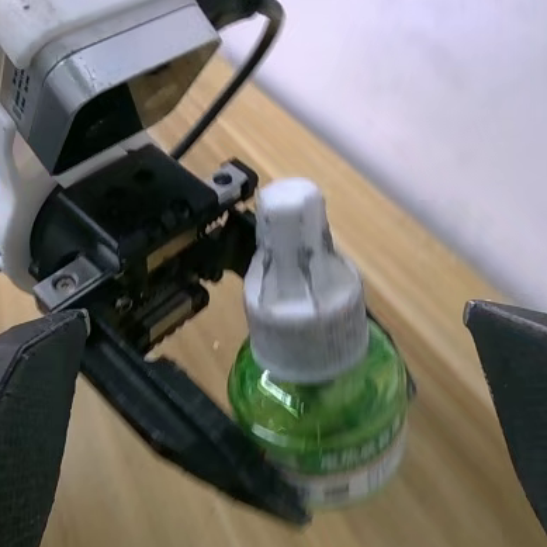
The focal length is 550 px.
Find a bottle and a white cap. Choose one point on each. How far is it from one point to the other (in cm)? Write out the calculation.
Bottle: at (318, 378), depth ~ 13.5 cm
White cap: at (305, 308), depth ~ 12.6 cm
Offset across the image ~ 1.8 cm
Depth offset = 13.5 - 12.6 = 0.9 cm
Total distance = sqrt(offset across the image**2 + depth offset**2) = sqrt(1.8**2 + 0.9**2) = 2.0 cm
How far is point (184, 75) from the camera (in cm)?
13.3
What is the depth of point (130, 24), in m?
0.114
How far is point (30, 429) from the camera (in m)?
0.075
